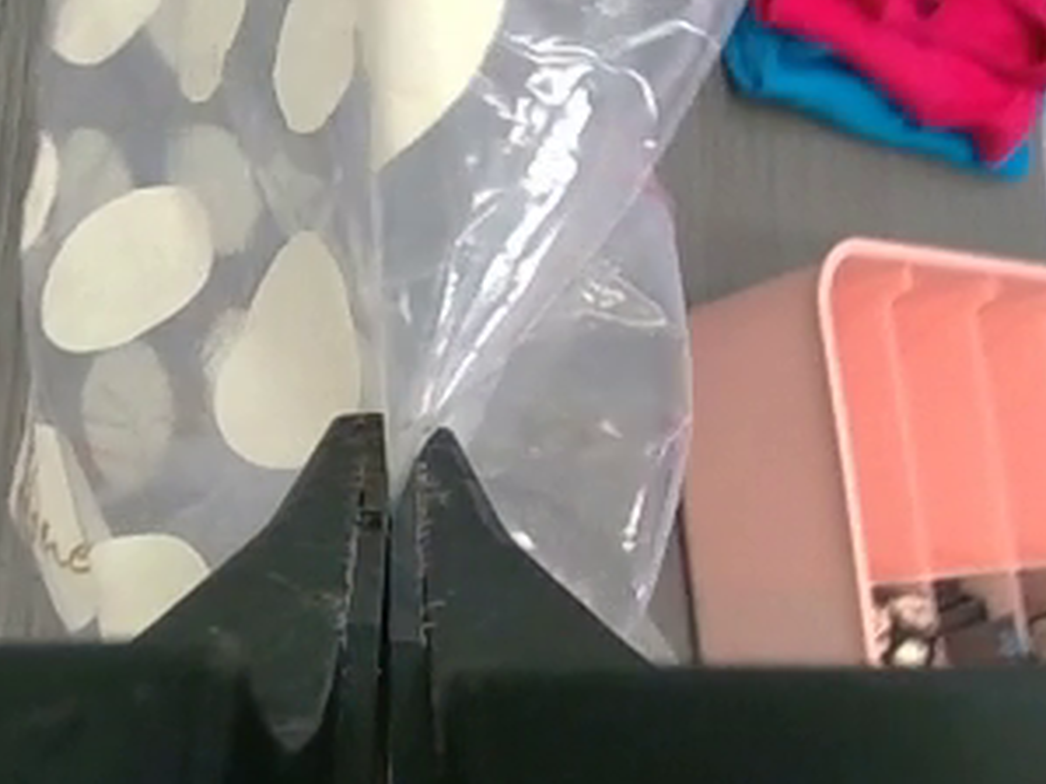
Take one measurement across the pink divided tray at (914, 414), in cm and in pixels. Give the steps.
Actual size ≈ 13.5 cm
Edge pixels: (914, 248), (977, 588)
Size in the image = sqrt((977 - 914)^2 + (588 - 248)^2) = 346 px
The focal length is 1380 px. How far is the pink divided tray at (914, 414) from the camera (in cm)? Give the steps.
Depth = focal length * actual size / size in the image = 1380 * 13.5 / 346 = 53.8 cm
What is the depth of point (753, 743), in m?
0.034
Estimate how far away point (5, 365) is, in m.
0.365
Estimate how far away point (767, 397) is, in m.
0.472
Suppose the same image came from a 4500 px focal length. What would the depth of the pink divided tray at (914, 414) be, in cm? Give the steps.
Depth = focal length * actual size / size in the image = 4500 * 13.5 / 346 = 175.6 cm
